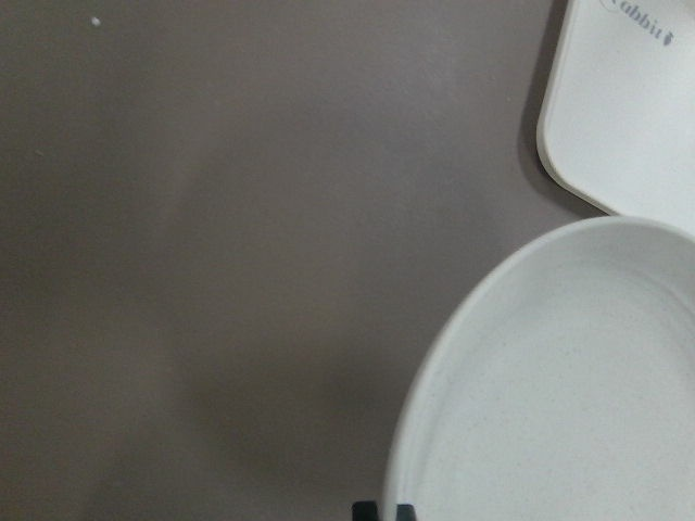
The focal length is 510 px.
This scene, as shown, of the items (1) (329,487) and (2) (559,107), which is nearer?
(1) (329,487)

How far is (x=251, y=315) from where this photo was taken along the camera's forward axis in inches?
9.66

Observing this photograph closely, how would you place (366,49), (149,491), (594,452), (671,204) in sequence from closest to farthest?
1. (594,452)
2. (149,491)
3. (366,49)
4. (671,204)

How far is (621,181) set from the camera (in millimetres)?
349

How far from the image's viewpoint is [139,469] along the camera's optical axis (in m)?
0.218

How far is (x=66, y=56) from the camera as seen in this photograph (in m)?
0.225

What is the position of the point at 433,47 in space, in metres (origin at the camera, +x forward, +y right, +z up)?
(0.305, 0.052, 0.131)

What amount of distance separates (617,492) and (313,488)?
0.135m

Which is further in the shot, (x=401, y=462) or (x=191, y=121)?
(x=191, y=121)

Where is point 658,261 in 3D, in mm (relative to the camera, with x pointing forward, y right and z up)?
(207, 128, 1)

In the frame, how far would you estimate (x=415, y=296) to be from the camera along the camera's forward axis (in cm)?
28.3

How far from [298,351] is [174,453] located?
72 mm

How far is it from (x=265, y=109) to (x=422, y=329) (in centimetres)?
14.5

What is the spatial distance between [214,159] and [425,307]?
0.452 feet

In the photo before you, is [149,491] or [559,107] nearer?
[149,491]

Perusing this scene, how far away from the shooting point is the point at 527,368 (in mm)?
186

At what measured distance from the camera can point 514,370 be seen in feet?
0.604

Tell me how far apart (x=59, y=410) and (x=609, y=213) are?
344mm

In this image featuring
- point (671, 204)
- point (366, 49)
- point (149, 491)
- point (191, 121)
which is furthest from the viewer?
point (671, 204)

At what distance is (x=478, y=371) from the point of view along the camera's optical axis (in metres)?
0.180

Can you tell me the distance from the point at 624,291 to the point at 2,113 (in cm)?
27.2

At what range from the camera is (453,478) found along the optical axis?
169mm

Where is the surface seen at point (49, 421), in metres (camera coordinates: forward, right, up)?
(0.208, -0.123, -0.065)
